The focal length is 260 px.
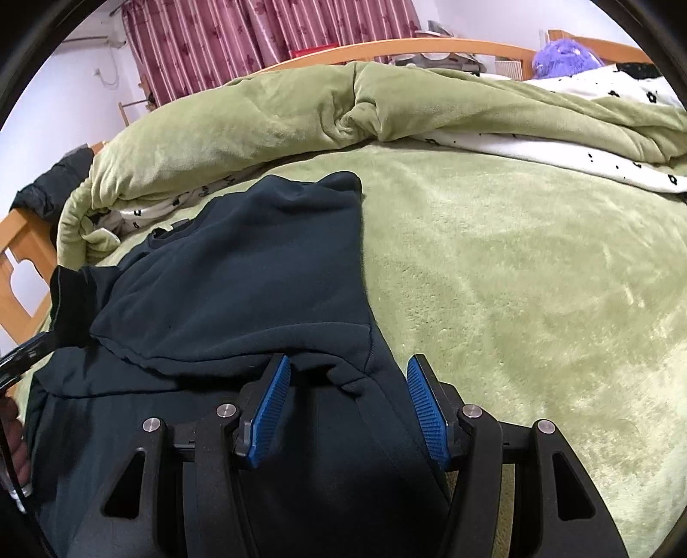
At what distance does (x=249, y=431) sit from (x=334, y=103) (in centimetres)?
50.0

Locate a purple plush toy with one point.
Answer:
(563, 56)

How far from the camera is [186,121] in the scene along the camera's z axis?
0.357 meters

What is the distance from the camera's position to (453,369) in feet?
0.405

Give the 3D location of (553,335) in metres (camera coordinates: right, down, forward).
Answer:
(0.116, 0.025, 0.116)

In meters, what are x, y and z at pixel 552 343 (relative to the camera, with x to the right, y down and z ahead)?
(0.113, 0.028, 0.114)

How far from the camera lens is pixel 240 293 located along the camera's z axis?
0.546 ft

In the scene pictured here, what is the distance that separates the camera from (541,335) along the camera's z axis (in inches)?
4.71

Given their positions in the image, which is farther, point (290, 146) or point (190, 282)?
point (290, 146)

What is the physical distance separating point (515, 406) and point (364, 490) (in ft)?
0.259

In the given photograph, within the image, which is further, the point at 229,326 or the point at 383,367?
the point at 229,326

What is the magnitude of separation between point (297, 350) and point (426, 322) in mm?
74

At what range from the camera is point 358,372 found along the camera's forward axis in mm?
125

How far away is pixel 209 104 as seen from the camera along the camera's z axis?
36.7 centimetres

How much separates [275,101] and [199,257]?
379mm

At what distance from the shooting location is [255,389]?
89 mm

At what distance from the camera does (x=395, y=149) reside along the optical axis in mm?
380
